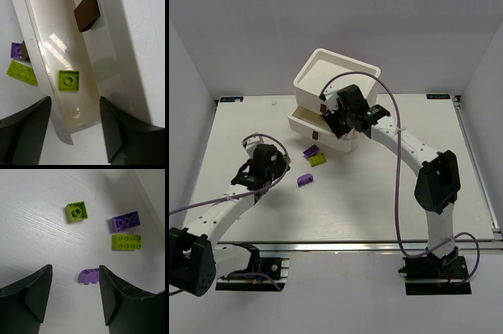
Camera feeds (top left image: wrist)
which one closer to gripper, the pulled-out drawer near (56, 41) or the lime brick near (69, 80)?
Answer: The lime brick.
